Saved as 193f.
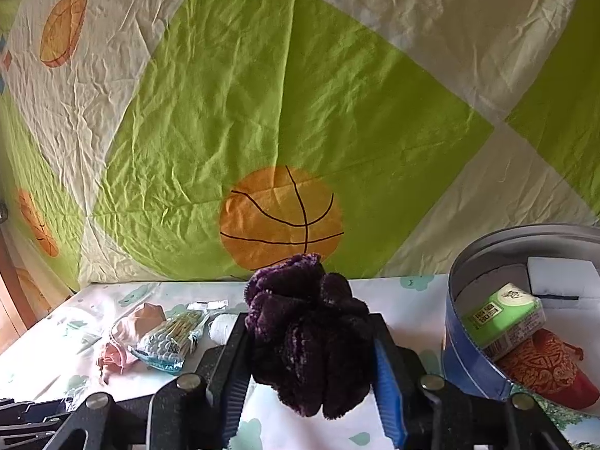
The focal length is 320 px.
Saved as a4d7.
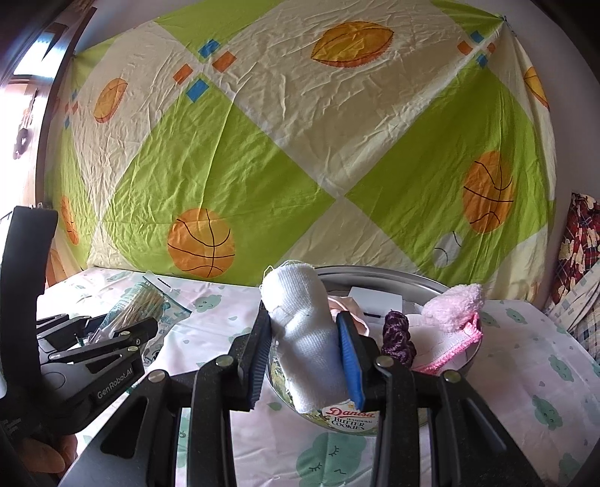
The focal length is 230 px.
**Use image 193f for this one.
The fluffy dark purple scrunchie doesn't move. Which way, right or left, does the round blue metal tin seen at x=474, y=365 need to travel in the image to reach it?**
Left.

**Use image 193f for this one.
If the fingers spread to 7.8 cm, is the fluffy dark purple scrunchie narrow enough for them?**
Yes.

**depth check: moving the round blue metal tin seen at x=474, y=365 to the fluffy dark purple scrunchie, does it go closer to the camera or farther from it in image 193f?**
Closer.

